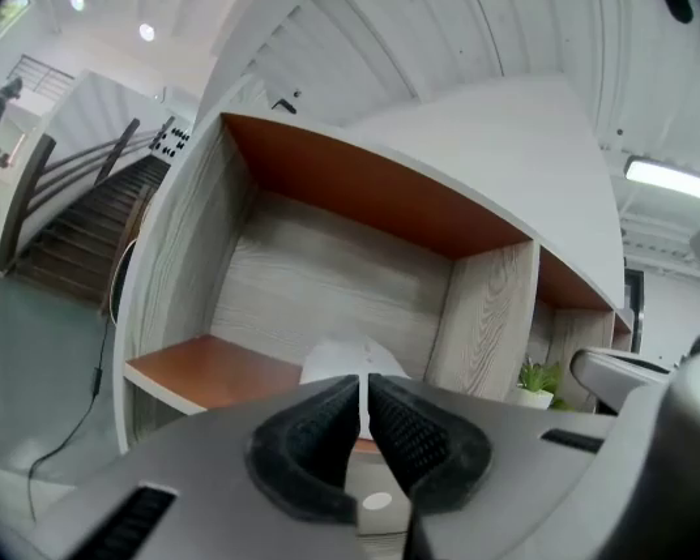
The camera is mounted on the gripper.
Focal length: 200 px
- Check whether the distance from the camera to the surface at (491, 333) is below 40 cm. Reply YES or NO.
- YES
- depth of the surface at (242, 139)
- about 14.3 cm
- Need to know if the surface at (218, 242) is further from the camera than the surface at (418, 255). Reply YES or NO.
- NO
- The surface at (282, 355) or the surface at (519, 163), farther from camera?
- the surface at (519, 163)
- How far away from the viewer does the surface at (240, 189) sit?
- about 19.6 cm
